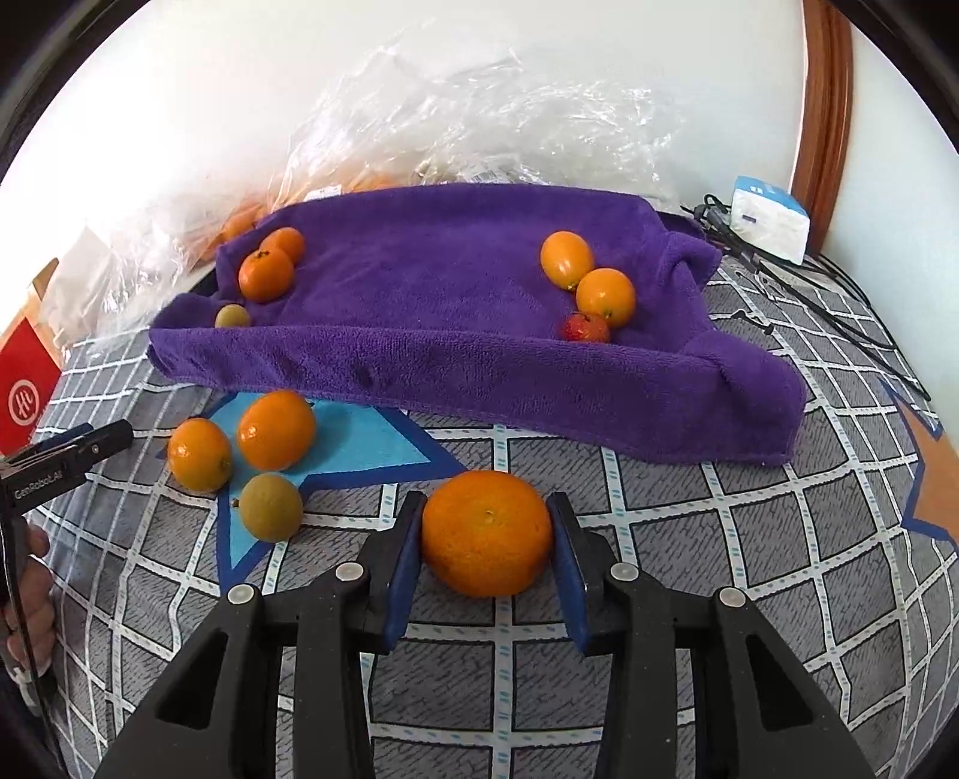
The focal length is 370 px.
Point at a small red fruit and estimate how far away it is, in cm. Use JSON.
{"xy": [581, 325], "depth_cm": 15.8}
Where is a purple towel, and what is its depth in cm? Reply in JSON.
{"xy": [421, 301], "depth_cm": 20.4}
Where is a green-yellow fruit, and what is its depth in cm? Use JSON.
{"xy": [271, 504], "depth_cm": 10.9}
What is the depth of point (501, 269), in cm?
22.1
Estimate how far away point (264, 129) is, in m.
0.311
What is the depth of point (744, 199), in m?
0.255
